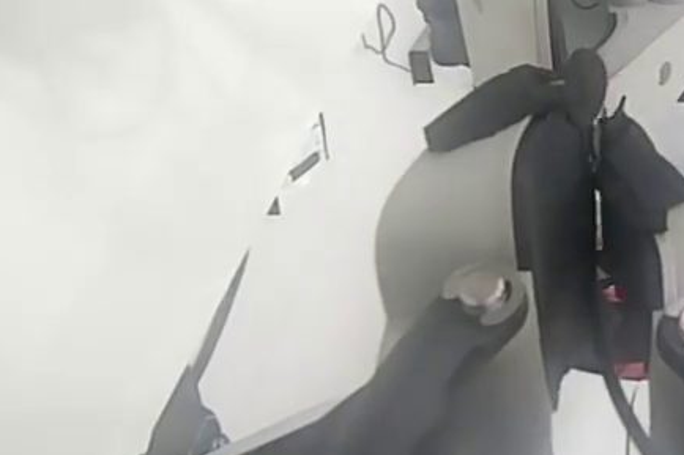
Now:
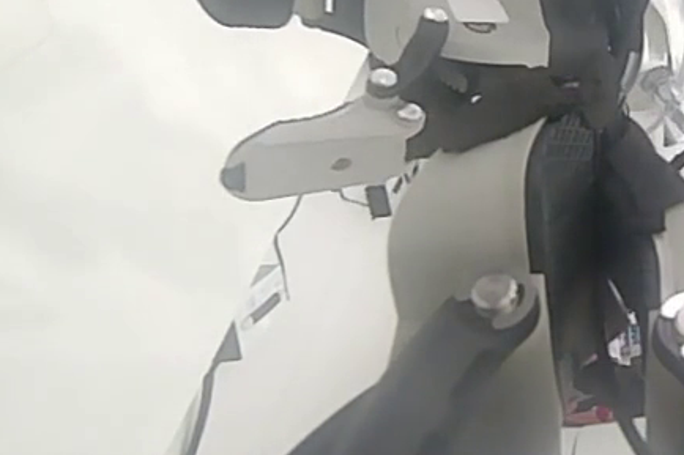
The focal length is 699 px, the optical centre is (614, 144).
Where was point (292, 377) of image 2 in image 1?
[324, 235]
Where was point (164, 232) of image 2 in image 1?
[176, 134]
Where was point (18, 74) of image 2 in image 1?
out of view
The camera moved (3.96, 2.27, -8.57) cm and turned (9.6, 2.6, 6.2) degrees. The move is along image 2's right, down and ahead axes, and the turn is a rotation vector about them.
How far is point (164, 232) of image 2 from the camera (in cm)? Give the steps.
In image 1: (176, 134)
Lens distortion: small
With the camera's turn undone = (176, 134) rotated by (-9.6, -2.6, -6.2) degrees = (130, 305)
Shift in y = 305 - 232 = 73 px
Pixels from centre = 305 - 144 = 161 px
Depth = (focal length × move down - pixels from centre × move ahead) / shift = (699 × 2.27 - 161 × (-8.57)) / 73 = (1586.73 - (-1379.77)) / 73 = 2966.5 / 73 = 40.6 cm
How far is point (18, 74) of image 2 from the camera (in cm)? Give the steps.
In image 1: out of view, so can't triangulate
Depth by eye ≈ 31.6 cm
